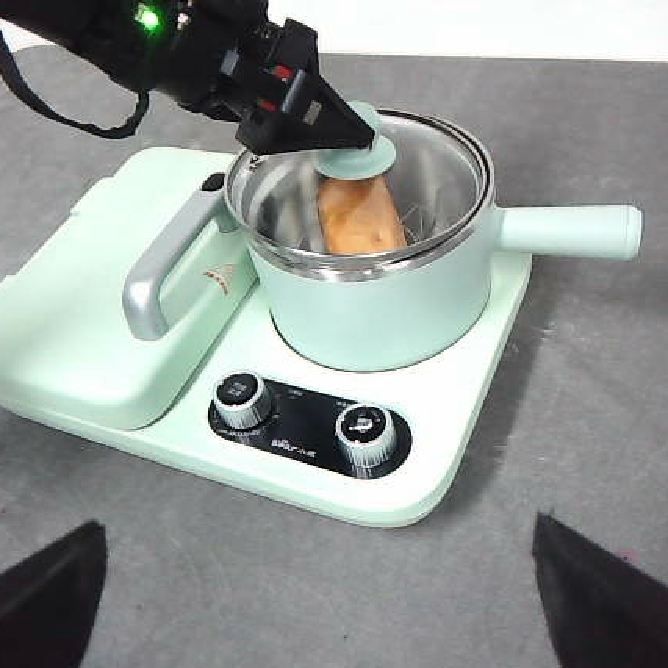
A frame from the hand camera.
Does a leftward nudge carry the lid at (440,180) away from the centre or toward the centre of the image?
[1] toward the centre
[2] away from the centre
1
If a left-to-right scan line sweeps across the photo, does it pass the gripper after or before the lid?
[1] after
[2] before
2
